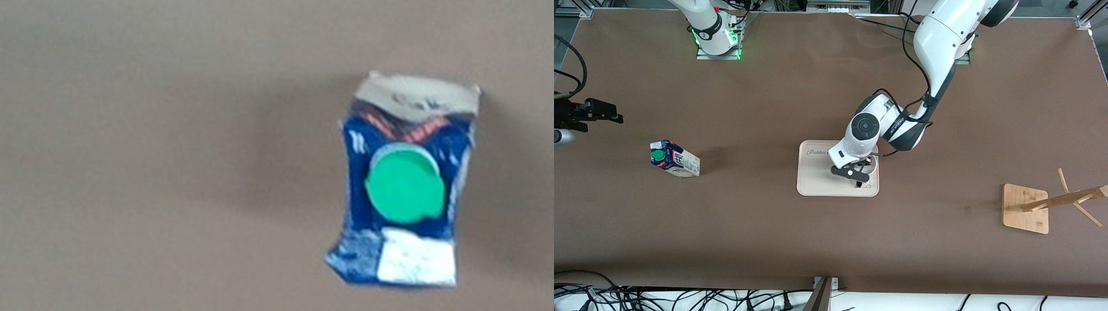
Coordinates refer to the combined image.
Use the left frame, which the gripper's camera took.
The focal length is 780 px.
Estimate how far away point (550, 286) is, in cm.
55.9
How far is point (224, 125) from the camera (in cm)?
55.1
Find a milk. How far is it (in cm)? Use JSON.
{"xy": [406, 205], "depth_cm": 34.2}
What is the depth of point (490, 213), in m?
0.55
